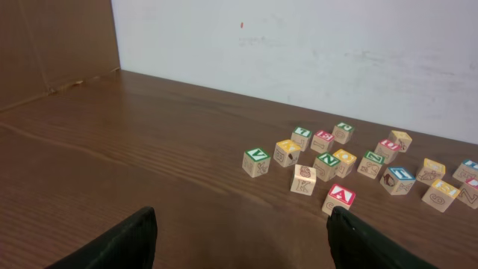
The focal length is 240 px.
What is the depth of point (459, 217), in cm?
34.3
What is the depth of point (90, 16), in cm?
57.9
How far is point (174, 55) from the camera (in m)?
0.644
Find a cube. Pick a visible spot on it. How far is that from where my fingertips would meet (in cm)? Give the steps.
Where the fingertips would meet: at (237, 220), depth ≈ 9.5 cm
Cube: at (441, 195), depth ≈ 34.0 cm
Ahead = object depth - fingertip depth = 34.0 - 9.5 = 24.5 cm
Right of the fingertips ≈ 28.5 cm
Down from the fingertips ≈ 5.2 cm
Distance = √(ahead² + right² + down²) = √(24.5² + 28.5² + 5.2²) = 37.9 cm
